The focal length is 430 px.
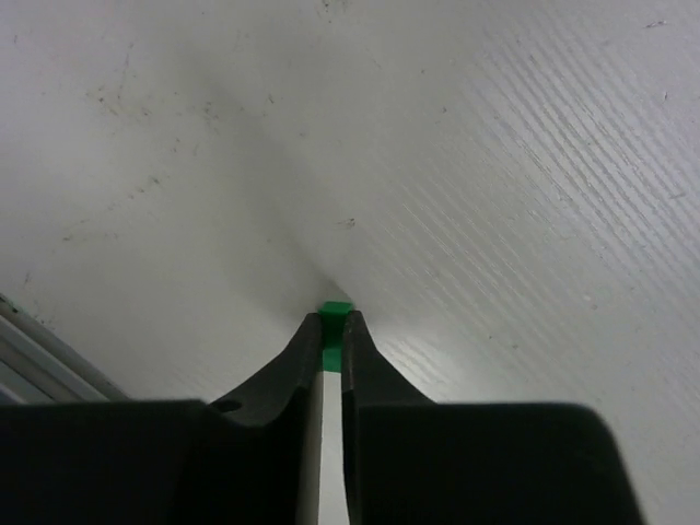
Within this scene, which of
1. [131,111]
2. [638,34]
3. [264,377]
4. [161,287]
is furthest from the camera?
[161,287]

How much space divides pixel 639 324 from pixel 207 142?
0.506 ft

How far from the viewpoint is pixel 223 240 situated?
14.8 cm

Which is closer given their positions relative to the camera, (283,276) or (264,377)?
(264,377)

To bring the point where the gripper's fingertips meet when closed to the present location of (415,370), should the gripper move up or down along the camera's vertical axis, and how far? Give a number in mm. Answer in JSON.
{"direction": "down", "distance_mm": 19}

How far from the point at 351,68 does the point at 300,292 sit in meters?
0.074

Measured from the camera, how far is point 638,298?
0.460 ft

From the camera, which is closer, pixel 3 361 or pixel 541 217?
pixel 541 217

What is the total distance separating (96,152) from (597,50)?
156 millimetres

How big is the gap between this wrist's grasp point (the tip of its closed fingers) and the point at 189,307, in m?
0.056

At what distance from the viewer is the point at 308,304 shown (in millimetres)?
153

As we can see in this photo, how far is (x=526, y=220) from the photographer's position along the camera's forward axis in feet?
0.445

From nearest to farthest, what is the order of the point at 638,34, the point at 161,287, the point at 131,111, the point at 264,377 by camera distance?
the point at 264,377 < the point at 638,34 < the point at 131,111 < the point at 161,287

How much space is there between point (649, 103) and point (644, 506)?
15.1cm

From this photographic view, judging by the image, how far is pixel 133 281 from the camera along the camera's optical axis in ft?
0.517

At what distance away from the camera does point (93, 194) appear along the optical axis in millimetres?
148

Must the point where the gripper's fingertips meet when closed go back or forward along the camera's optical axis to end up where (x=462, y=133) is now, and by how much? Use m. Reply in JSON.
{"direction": "back", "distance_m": 0.020}

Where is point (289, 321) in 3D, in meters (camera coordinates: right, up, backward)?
(-0.023, -0.020, -0.156)

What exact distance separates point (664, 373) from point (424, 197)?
10.4 cm

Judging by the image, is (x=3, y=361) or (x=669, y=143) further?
(x=3, y=361)

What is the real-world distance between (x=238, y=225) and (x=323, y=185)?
32 mm

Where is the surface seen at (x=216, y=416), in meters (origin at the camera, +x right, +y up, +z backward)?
(-0.012, -0.013, -0.037)

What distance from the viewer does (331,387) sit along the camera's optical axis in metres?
0.116

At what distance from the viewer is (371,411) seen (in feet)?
0.113

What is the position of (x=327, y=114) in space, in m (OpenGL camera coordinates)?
(-0.007, 0.046, -0.131)

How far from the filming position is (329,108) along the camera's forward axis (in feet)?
0.428

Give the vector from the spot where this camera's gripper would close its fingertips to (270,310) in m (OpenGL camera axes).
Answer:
(-0.024, 0.003, -0.006)
